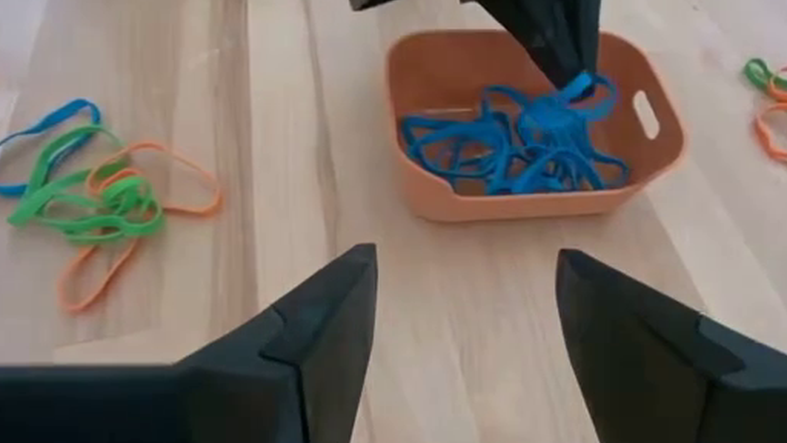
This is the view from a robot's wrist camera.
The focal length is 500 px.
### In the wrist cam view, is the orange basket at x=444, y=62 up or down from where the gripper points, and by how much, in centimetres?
up: 1.7cm

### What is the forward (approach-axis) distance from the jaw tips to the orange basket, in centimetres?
20.9cm

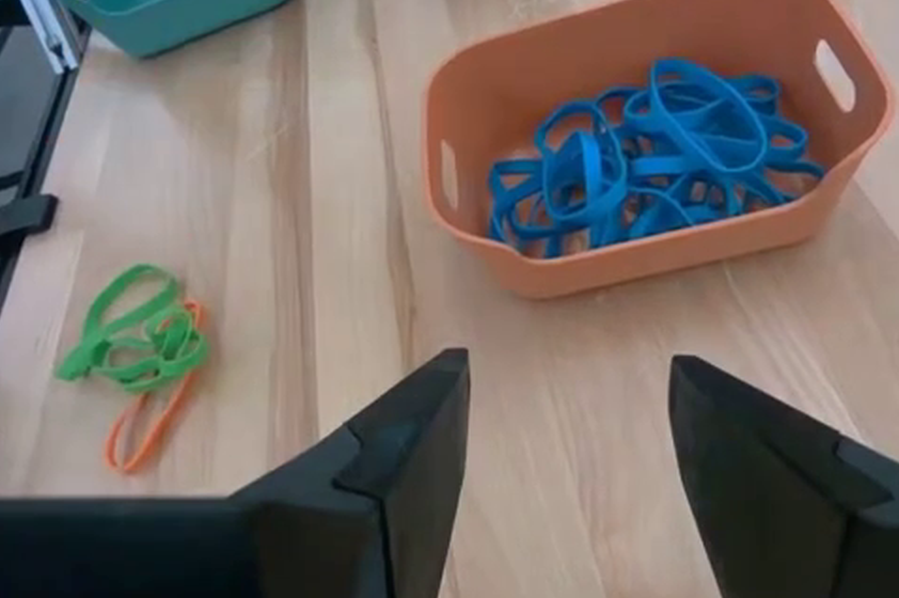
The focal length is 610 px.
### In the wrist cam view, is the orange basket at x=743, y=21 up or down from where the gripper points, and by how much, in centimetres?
up: 6.4cm

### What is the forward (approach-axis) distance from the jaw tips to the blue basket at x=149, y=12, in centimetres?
33.1cm

